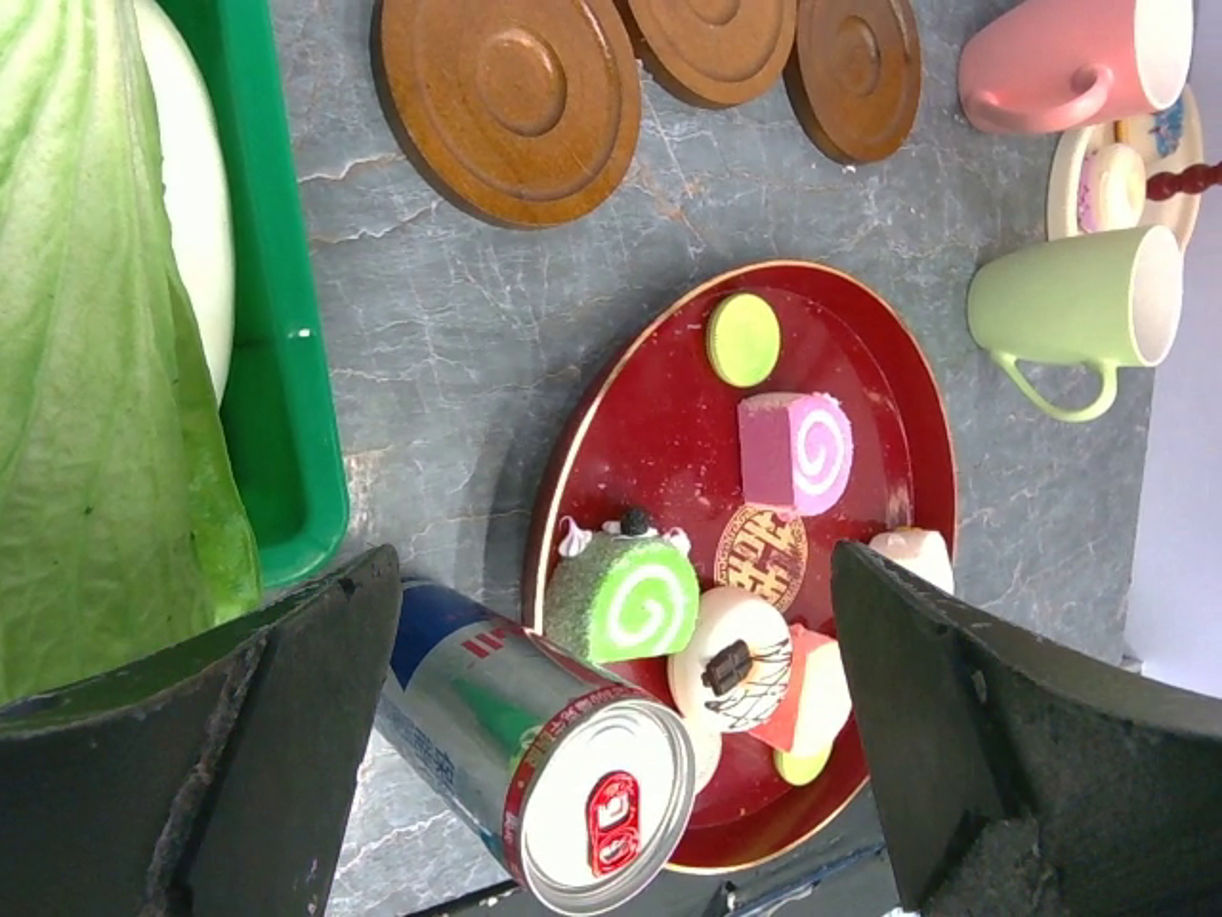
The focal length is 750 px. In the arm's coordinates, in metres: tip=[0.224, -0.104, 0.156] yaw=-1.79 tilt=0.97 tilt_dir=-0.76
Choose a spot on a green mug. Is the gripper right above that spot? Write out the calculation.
Green mug: at (1093, 300)
Going straight down, the gripper lands at: (367, 488)
Gap right in the picture ≈ 0.392 m
Gap up in the picture ≈ 0.087 m
Picture right, in the arm's axes = (cos(yaw), sin(yaw)) = (cos(-1.79), sin(-1.79)) = (-0.217, -0.976)
Picture up, in the arm's axes = (-sin(yaw), cos(yaw)) = (0.976, -0.217)
Move = gap right × picture right + gap up × picture up = 0.392 × (-0.217, -0.976) + 0.087 × (0.976, -0.217) = (0.000, -0.401) m
Goal = tip + move = (0.224, -0.104) + (0.000, -0.401) = (0.224, -0.505) m
Distance to move = √(0.000² + (-0.401)²) = 0.401 m
Lined up (within 0.02 m)? 0.401 ≥ 0.02, so no
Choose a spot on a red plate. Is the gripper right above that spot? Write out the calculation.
Red plate: at (652, 438)
Going straight down, the gripper lands at: (367, 488)
Gap right in the picture ≈ 0.128 m
Gap up in the picture ≈ 0.013 m
Picture right, in the arm's axes = (cos(yaw), sin(yaw)) = (cos(-1.79), sin(-1.79)) = (-0.217, -0.976)
Picture up, in the arm's axes = (-sin(yaw), cos(yaw)) = (0.976, -0.217)
Move = gap right × picture right + gap up × picture up = 0.128 × (-0.217, -0.976) + 0.013 × (0.976, -0.217) = (-0.015, -0.128) m
Goal = tip + move = (0.224, -0.104) + (-0.015, -0.128) = (0.209, -0.232) m
Distance to move = √((-0.015)² + (-0.128)²) = 0.129 m
Lined up (within 0.02 m)? 0.129 ≥ 0.02, so no
